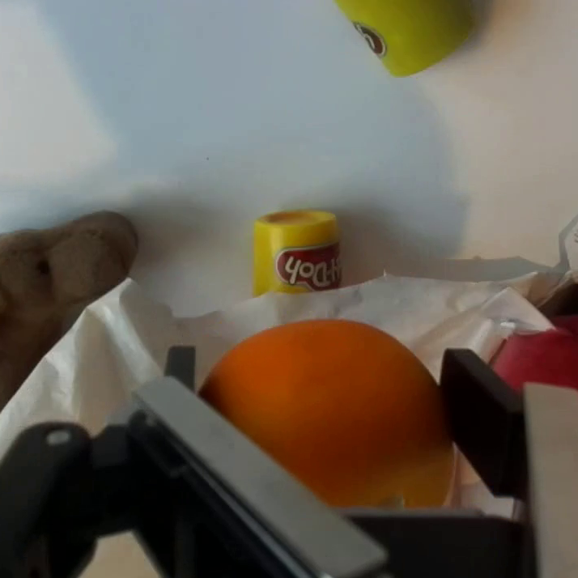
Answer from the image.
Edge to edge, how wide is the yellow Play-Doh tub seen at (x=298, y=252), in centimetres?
About 3.9 cm.
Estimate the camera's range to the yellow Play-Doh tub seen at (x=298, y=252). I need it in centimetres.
About 25.9 cm.
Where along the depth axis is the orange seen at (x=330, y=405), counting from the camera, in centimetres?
About 13.6 cm.
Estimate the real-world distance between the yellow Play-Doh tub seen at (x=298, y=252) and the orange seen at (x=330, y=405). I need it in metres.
About 0.131 m.
